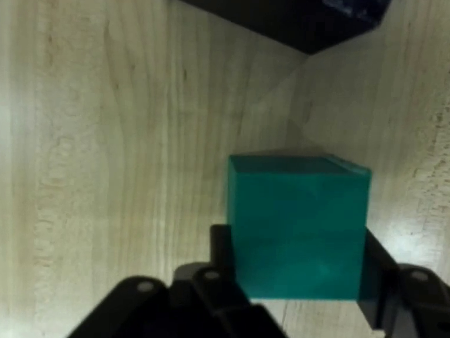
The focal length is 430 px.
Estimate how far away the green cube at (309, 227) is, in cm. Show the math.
Actual size ~ 4.5 cm
Edge pixels: (230, 226), (366, 228)
Size in the image = sqrt((366 - 230)**2 + (228 - 226)**2) = 136 px
Depth = focal length * actual size / size in the image = 430 * 4.5 / 136 = 14.2 cm
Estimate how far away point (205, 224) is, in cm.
19.4
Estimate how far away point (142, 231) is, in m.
0.195
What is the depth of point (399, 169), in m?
0.191
